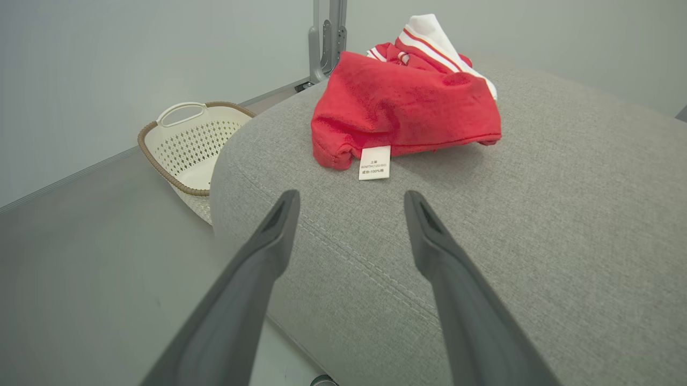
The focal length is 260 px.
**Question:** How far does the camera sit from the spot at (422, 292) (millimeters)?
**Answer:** Estimated at 164mm.

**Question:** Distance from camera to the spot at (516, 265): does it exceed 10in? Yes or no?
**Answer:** No.

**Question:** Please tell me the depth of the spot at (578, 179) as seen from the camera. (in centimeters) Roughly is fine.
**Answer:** Around 21cm.

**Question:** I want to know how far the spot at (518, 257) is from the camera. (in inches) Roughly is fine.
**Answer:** Approximately 7in.

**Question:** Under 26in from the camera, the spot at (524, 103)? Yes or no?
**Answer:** Yes.

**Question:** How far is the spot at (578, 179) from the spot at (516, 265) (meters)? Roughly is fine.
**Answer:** Around 0.11m.

